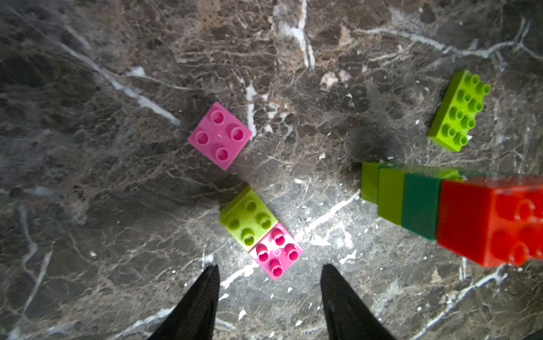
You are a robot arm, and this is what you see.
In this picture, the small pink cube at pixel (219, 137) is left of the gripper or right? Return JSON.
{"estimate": "left"}

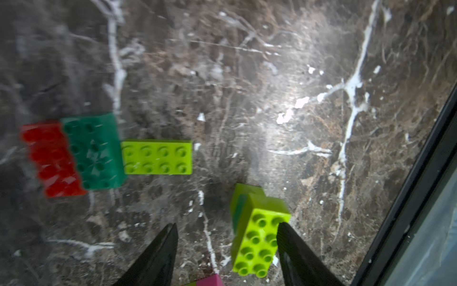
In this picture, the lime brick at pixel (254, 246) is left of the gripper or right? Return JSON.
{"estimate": "right"}

